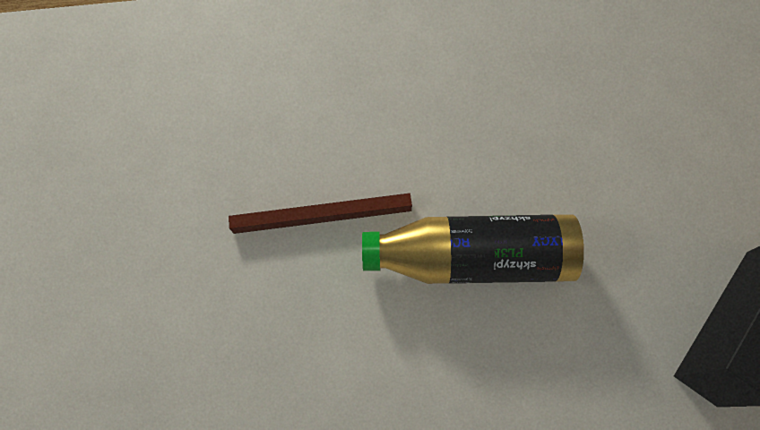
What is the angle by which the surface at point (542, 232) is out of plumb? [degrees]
79
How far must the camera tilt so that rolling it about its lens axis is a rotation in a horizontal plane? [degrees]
19
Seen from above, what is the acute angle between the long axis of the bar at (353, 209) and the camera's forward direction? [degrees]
86
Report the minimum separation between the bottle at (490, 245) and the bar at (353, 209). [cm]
2
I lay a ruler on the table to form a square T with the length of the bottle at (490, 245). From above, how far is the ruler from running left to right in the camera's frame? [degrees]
88
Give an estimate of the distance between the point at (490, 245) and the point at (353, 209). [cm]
12
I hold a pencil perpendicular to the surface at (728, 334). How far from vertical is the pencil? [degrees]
90
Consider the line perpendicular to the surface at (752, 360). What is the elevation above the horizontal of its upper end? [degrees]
90
